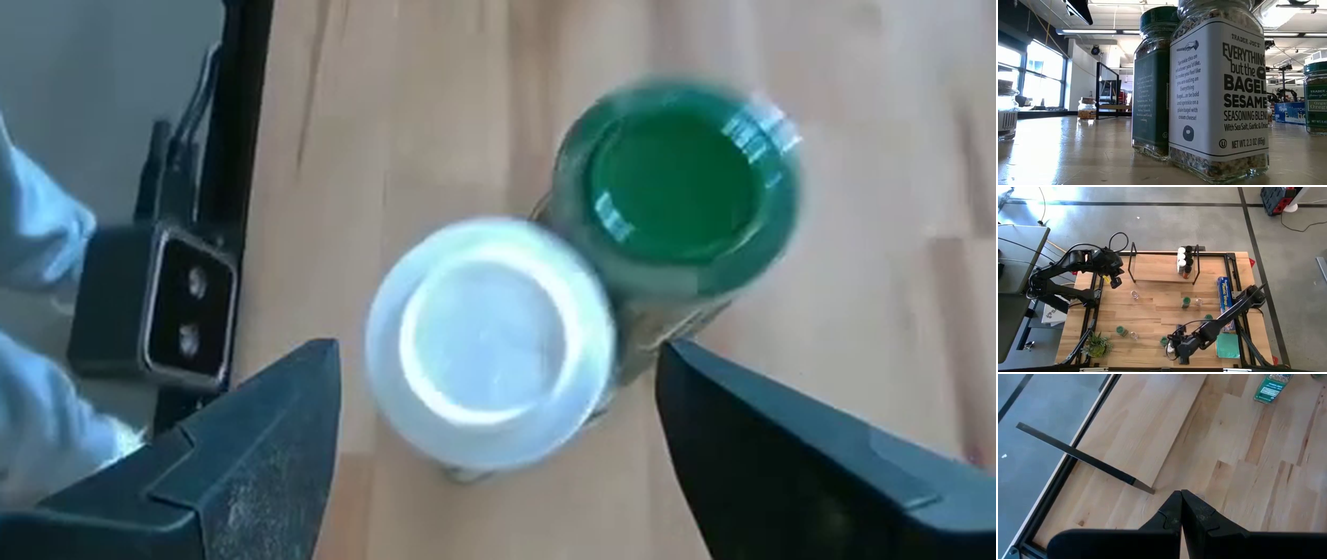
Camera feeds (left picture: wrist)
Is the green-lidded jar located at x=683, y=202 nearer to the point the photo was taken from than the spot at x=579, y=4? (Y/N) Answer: Y
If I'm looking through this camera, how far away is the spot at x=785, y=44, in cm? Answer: 25.5
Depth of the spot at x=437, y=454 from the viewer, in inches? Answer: 4.9
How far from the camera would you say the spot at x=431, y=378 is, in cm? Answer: 12.4
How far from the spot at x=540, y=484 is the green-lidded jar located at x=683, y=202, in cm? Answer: 12.2
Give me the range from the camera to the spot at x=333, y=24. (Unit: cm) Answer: 27.1
